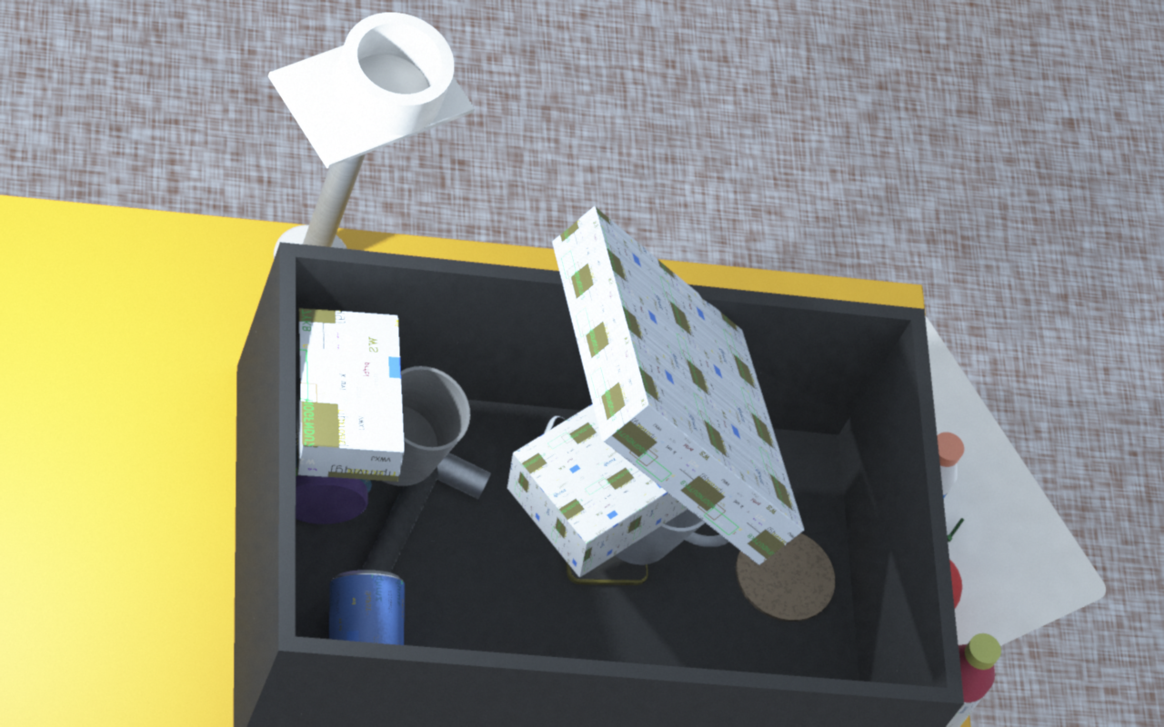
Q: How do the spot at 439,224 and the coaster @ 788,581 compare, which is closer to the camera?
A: coaster @ 788,581
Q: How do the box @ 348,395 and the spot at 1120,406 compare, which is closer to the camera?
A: box @ 348,395
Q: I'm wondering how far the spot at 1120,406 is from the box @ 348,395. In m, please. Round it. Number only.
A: 1.7
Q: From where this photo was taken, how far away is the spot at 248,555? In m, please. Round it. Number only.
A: 3.3
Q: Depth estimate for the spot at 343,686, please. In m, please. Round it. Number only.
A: 3.1
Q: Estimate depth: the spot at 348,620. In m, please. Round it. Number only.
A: 3.3
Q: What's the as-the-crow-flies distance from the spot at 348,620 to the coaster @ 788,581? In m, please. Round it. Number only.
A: 0.5
